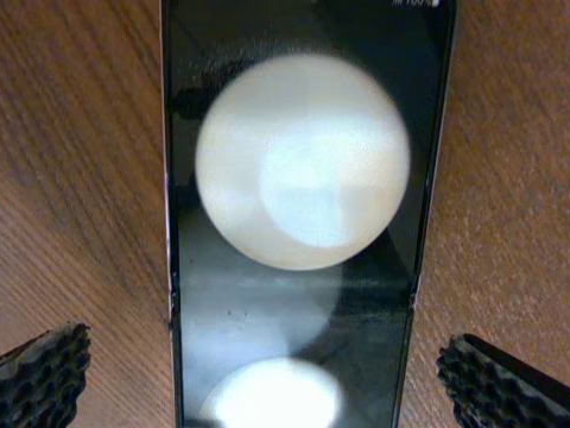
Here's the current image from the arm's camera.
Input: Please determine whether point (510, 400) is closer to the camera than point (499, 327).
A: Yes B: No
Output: A
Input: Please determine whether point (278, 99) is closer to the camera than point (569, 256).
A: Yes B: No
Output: A
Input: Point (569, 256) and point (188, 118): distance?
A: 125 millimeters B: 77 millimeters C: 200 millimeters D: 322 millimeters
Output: A
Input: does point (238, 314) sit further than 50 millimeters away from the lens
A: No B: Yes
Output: B
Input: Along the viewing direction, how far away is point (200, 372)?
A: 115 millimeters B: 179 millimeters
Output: A
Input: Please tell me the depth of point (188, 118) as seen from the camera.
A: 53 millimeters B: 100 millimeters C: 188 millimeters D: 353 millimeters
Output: B
